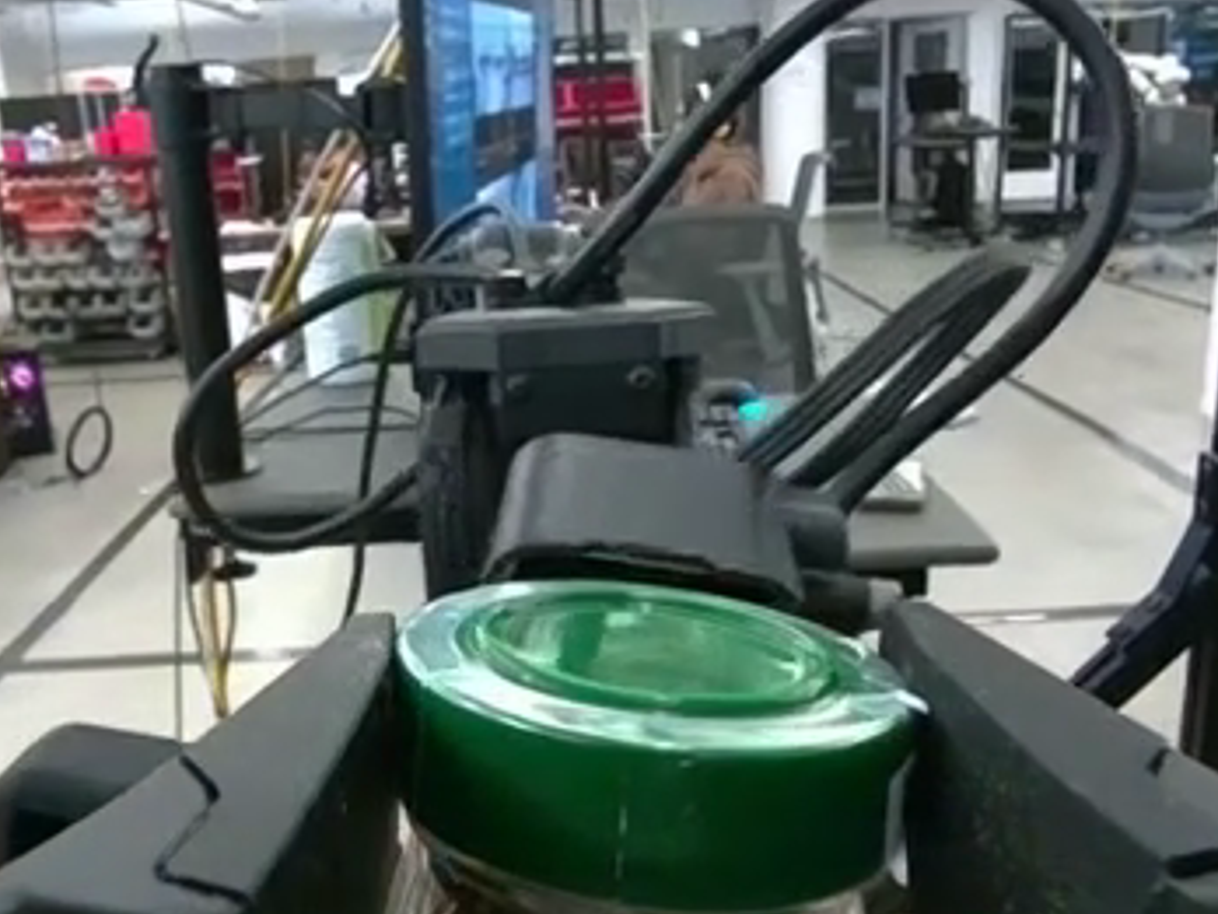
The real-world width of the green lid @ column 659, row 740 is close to four centimetres.
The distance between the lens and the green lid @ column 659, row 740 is eight centimetres.
